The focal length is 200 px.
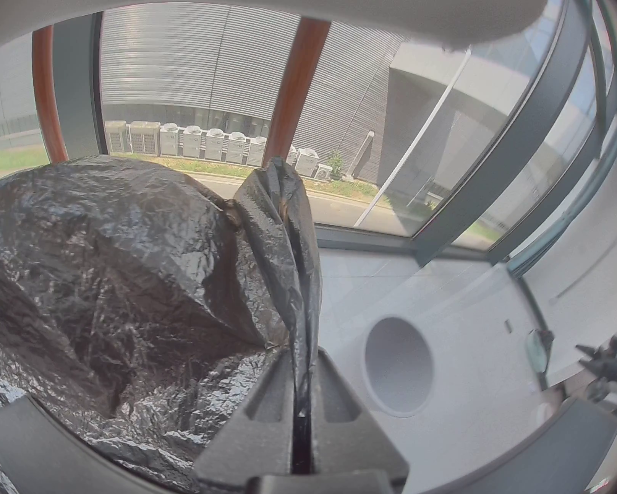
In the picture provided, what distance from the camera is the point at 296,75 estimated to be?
14.2cm

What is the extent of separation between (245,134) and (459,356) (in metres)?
1.276

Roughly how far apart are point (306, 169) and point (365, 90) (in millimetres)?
306

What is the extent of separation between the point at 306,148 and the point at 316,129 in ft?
0.215

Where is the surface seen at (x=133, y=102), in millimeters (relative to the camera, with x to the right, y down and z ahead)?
(-441, -374, 322)

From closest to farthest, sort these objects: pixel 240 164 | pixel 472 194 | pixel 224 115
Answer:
pixel 224 115, pixel 240 164, pixel 472 194

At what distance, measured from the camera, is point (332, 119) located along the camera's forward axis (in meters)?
0.519

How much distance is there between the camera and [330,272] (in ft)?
2.560

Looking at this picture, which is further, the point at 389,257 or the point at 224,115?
the point at 389,257

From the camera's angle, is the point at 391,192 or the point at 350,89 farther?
the point at 391,192

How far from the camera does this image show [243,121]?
0.465 metres

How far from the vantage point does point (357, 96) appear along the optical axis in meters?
0.478

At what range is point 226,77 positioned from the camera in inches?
14.43

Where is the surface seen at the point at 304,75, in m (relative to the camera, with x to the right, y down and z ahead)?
(-0.001, -0.152, 0.142)

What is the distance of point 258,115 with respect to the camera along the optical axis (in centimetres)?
46.3

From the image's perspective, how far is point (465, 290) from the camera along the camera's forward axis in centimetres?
116.2

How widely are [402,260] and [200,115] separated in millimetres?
1093

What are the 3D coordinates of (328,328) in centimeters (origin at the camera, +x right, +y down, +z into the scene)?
(6.8, 26.8, 62.6)

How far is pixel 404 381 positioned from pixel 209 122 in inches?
33.52

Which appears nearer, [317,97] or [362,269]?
[317,97]

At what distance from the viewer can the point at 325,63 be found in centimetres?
39.3

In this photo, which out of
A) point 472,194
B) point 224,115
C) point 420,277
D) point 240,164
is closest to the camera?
point 224,115

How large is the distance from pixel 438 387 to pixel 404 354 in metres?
0.430
